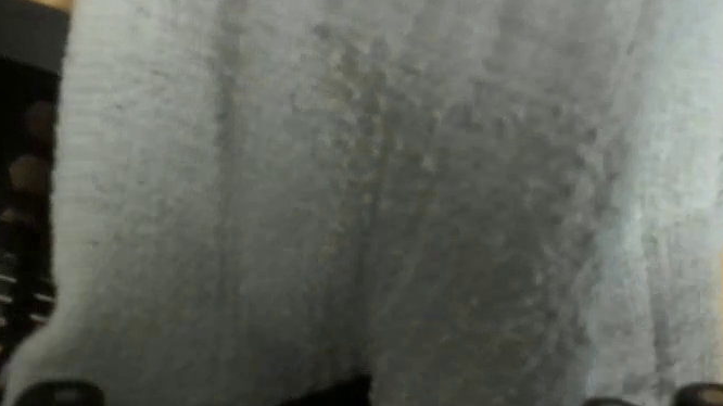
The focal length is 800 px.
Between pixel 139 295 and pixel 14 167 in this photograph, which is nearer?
pixel 139 295

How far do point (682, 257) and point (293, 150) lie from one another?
8.2 cm

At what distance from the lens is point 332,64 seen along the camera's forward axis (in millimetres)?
144

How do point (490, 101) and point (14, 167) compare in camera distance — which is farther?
point (14, 167)

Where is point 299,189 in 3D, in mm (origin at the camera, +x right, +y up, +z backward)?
(-12, 2, -146)

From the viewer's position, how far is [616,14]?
0.497 ft

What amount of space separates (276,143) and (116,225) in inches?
1.27

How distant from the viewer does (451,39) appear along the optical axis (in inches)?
5.71

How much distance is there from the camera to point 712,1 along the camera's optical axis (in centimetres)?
15.9

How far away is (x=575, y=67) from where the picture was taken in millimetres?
149

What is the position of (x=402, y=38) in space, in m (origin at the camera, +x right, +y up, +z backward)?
(0.007, 0.028, -0.144)

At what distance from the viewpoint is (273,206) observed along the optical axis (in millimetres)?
146

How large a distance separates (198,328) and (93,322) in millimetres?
20

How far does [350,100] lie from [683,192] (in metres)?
0.07

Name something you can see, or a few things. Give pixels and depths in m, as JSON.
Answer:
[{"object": "cloth", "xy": [406, 141], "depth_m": 0.145}]

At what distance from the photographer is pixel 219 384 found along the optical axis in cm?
14.6

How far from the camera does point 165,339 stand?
14.2cm
